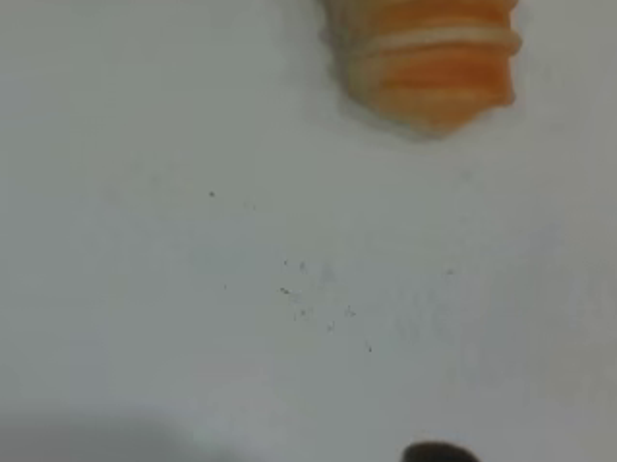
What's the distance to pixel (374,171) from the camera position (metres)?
0.425 metres
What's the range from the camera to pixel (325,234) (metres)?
0.417 metres
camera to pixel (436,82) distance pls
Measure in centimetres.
39.6 centimetres
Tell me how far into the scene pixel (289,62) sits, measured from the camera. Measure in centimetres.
42.7 centimetres
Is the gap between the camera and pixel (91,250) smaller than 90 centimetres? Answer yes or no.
yes
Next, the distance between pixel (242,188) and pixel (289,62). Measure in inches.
2.0 inches
